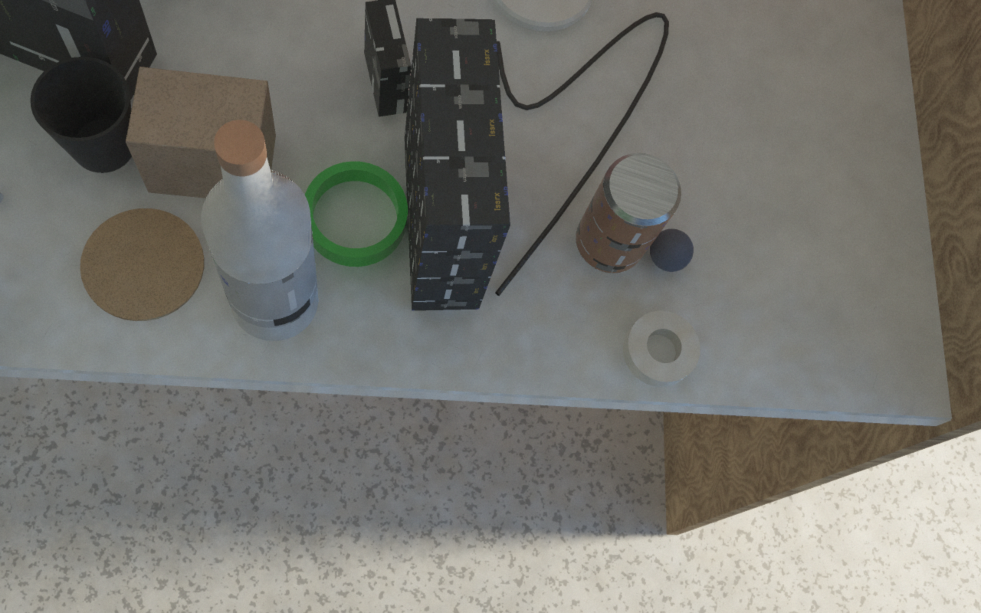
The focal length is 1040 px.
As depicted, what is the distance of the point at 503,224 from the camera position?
2.446 feet

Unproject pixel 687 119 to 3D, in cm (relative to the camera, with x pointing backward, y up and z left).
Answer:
(-102.2, 18.5, -19.4)

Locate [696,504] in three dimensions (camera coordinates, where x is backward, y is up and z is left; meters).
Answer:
(-1.673, -0.320, -0.332)

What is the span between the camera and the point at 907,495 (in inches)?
74.94

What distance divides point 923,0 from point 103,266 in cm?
84.0

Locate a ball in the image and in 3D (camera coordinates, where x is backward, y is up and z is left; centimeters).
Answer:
[671, 250], at (-93.3, 5.1, -16.3)

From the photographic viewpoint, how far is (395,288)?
3.047 feet

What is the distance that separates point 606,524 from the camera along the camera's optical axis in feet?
5.961

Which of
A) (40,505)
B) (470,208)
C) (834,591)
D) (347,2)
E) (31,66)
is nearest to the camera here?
(470,208)

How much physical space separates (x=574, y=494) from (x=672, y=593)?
0.779ft

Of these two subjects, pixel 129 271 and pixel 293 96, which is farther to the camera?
pixel 293 96

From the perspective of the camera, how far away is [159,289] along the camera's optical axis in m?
0.897

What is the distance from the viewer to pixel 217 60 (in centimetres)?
97.7

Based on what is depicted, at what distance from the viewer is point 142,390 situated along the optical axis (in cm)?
178.8

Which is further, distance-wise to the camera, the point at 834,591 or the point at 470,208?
the point at 834,591

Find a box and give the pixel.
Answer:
(386, 57)

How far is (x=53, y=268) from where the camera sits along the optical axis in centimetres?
89.5

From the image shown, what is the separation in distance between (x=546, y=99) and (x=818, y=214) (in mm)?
288

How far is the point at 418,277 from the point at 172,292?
0.224 m
